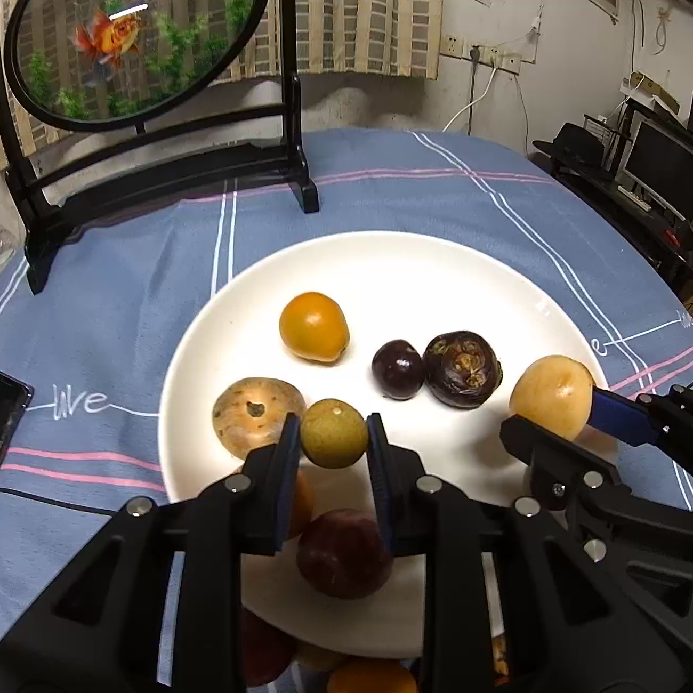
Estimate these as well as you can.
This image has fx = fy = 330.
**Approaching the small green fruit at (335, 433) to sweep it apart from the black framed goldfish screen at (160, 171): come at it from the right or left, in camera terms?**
left

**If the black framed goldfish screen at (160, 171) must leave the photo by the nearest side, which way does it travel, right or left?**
left

